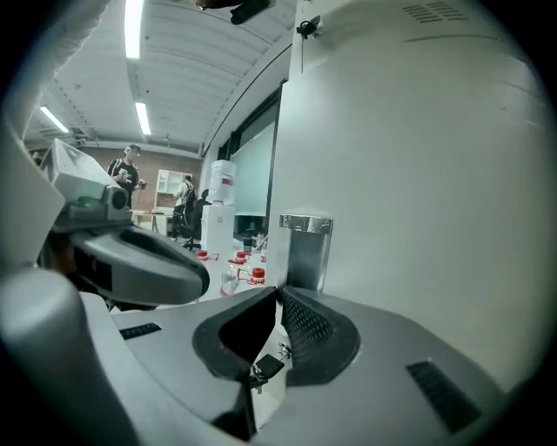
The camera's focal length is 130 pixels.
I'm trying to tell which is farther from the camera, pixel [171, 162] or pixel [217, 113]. pixel [171, 162]
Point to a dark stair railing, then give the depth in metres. This image doesn't seem to have a dark stair railing in it.
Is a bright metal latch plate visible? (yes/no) yes
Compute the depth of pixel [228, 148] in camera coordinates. about 2.55m
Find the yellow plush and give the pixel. There isn't a yellow plush in this view.
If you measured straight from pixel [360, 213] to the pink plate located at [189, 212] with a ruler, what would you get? I can't spot any pink plate.
